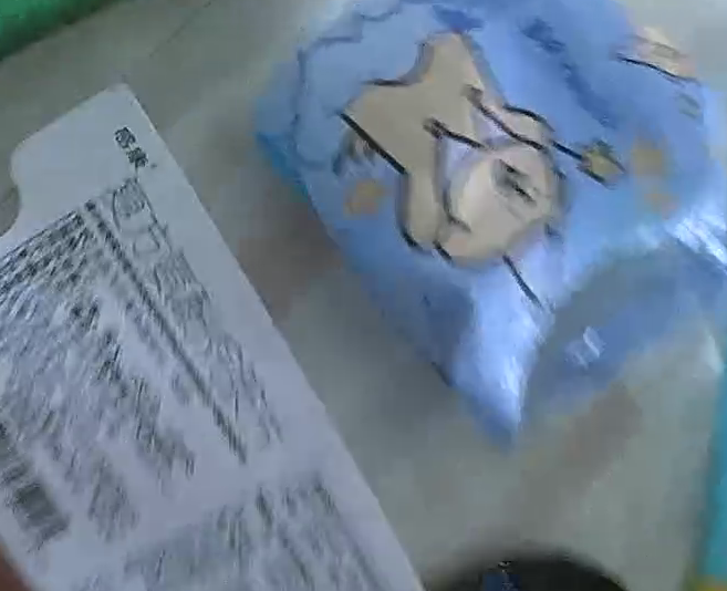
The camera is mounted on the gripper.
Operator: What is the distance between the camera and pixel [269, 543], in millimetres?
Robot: 158 mm.
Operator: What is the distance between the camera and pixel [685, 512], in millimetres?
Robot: 185 mm.
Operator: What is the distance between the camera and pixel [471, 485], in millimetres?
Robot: 169 mm.
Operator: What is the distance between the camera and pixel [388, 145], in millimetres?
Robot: 149 mm.
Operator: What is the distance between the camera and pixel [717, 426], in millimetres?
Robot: 186 mm.
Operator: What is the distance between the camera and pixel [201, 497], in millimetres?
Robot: 154 mm.
